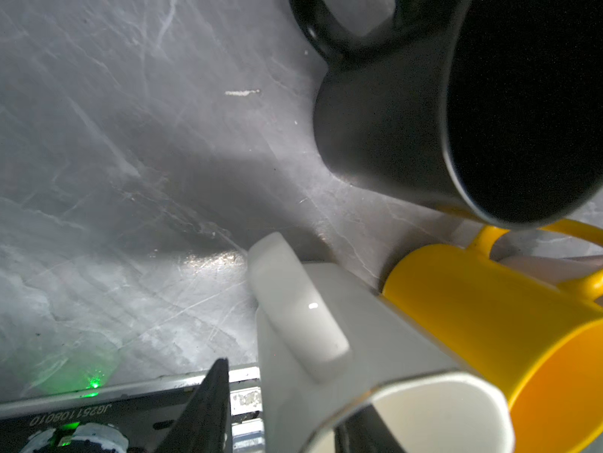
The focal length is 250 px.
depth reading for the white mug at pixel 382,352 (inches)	3.1
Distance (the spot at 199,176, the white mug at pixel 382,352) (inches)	4.8
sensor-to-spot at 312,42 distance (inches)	4.9
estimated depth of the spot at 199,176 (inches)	5.6
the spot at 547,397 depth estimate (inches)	6.0
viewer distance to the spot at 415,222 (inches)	7.7
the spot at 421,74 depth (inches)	2.8
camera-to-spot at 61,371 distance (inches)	5.8
